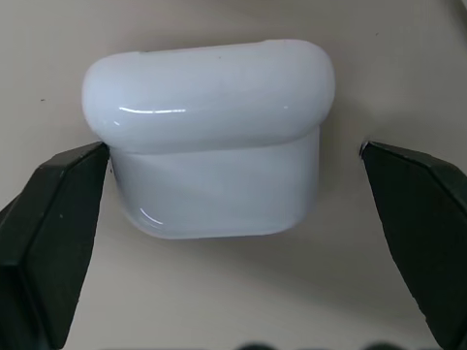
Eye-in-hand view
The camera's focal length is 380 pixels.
How far should the jaws open to grab the white case? Use inches.
Answer: 2in
What depth would a depth sensor at the camera report for the white case? Use inches.
Answer: 3in
